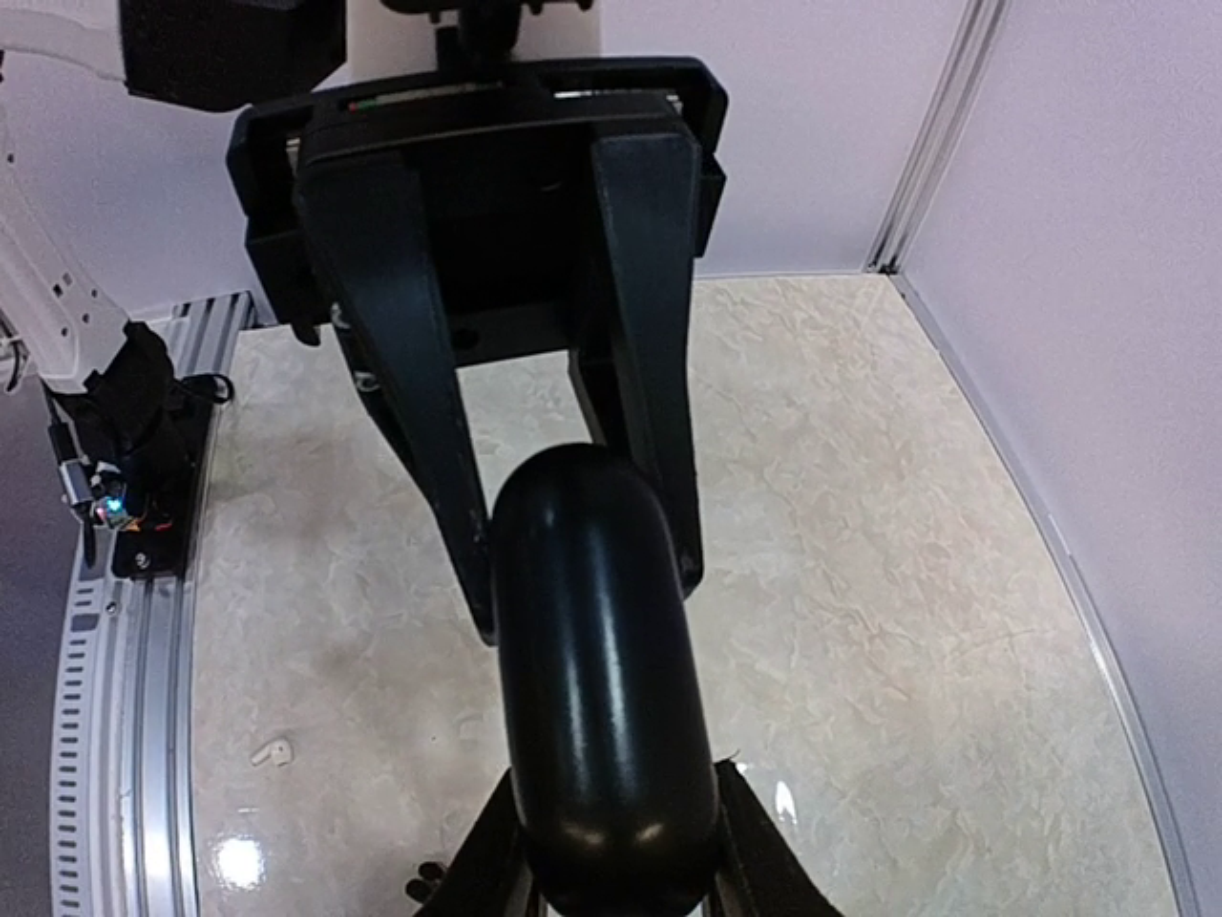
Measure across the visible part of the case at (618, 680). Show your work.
Actual span ≈ 2.2 cm
Edge pixels: (503, 700), (694, 668)
Apparent span = √((694 − 503)² + (700 − 668)²) = 194 px
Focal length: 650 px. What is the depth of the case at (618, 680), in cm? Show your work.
Distance = focal length × actual span / apparent span = 650 × 2.2 / 194 = 7.4 cm
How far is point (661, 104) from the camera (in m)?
0.109
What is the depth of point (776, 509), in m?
0.497
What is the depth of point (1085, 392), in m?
0.472
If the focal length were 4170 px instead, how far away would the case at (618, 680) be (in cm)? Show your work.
Distance = focal length × actual span / apparent span = 4170 × 2.2 / 194 = 47.3 cm
